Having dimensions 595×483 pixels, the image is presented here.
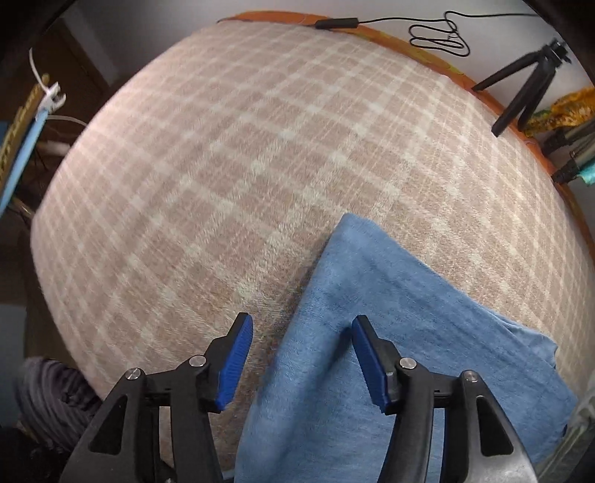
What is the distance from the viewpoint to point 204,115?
179 mm

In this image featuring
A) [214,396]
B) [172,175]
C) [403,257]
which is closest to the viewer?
[214,396]

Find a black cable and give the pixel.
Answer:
(438, 35)

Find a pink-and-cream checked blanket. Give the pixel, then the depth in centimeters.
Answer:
(230,155), 16.6 centimeters

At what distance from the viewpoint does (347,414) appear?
0.379 ft

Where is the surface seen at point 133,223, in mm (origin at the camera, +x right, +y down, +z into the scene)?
(-142, -27, 156)

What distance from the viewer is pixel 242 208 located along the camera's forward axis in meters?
0.156

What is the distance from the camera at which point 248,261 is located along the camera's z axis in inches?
5.81

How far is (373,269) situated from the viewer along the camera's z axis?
13.7cm

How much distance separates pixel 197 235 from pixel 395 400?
153 millimetres

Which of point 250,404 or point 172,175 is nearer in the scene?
point 250,404

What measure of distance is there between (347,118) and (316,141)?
0.137ft

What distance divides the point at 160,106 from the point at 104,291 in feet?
0.686

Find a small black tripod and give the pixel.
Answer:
[528, 89]

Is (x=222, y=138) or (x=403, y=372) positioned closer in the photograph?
(x=403, y=372)

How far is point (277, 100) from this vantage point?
179 millimetres

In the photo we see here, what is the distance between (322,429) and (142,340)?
0.143 metres

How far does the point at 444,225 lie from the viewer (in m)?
0.153

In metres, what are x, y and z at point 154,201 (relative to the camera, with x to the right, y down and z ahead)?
(-0.121, -0.044, 0.160)

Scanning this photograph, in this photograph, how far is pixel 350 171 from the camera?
0.161 meters
